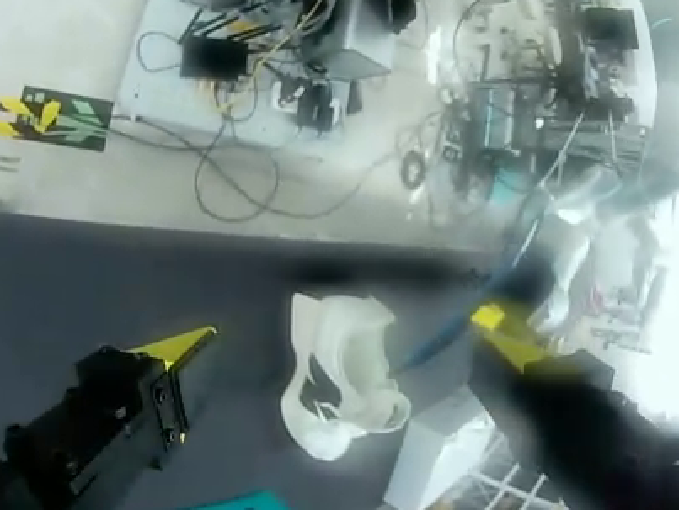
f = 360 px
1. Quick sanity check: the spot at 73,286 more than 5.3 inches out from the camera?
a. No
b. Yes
b
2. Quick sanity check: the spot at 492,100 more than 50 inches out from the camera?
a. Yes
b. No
a
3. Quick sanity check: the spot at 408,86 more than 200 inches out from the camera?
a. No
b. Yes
a
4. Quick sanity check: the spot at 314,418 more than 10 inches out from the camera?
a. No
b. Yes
b
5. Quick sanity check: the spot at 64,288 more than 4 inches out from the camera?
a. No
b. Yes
b
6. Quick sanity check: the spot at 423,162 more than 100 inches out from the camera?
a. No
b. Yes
a
